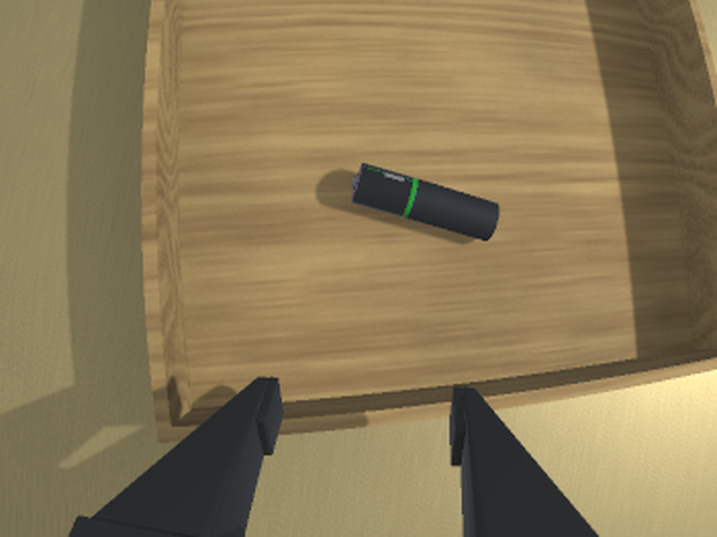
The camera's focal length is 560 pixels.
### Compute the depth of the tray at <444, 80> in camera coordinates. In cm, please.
approx. 20.5 centimeters

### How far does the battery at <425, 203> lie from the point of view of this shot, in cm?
approx. 18.5 centimeters

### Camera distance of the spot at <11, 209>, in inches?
approx. 7.3 inches

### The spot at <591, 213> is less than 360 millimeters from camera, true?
yes

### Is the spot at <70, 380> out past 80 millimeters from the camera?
yes

